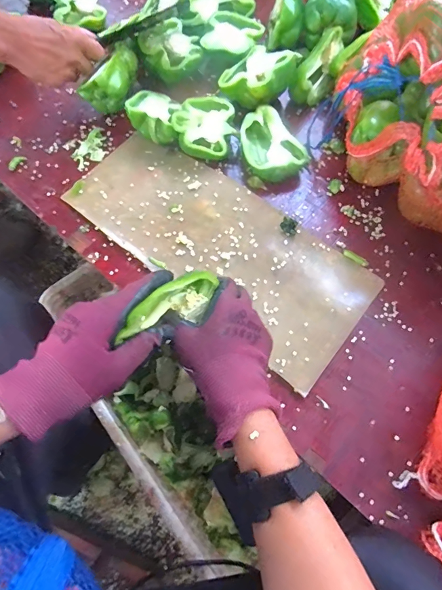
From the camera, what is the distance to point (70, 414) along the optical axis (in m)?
0.29

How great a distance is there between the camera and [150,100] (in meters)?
0.56

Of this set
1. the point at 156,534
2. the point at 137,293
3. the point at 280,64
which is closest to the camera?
the point at 137,293

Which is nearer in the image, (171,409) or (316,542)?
(316,542)

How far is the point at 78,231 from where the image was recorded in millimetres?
529

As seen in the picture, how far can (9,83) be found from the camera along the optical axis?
2.073 feet

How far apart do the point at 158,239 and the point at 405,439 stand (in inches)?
15.16

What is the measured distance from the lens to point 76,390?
0.29m

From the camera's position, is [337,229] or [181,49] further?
[181,49]

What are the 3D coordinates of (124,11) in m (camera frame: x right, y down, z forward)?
(-0.177, -0.519, 0.700)

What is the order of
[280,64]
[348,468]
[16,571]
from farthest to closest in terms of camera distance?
[280,64] → [348,468] → [16,571]

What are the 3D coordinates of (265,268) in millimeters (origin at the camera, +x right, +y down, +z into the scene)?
(58, -35, 498)

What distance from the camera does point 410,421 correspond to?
16.80 inches

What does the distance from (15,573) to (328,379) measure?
33.8 centimetres

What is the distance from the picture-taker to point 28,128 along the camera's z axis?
0.60 m

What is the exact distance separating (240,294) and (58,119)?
0.45 metres

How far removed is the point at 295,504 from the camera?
279 millimetres

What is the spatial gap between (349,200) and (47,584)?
52.3cm

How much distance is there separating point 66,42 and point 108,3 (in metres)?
0.27

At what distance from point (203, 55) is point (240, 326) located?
48.8 cm

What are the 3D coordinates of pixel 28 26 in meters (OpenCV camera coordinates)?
(-0.245, -0.341, 0.485)

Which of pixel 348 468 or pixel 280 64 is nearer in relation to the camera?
pixel 348 468

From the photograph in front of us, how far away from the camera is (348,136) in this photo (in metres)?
0.51
